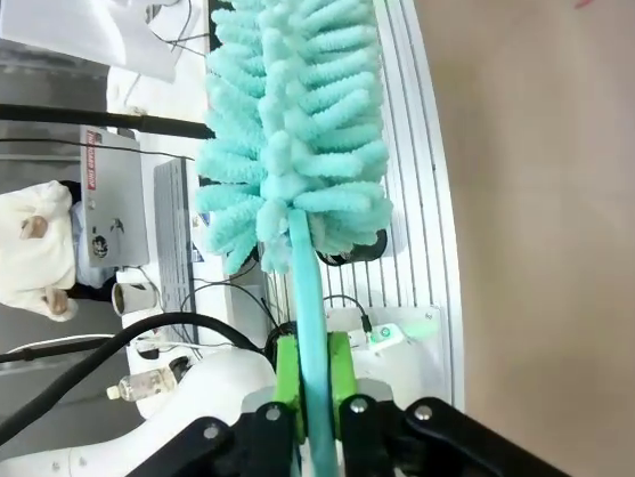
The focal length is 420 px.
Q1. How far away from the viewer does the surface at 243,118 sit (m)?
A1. Looks like 0.146 metres.

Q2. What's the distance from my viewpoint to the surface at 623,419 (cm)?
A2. Estimated at 32.2 centimetres.

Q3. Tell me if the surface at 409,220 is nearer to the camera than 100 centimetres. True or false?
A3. true

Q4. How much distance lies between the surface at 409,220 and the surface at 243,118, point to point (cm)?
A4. It comes to 45.3 centimetres.

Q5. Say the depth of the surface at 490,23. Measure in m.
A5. It's 0.434 metres away.

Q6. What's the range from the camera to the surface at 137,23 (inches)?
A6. I'd say 29.5 inches.

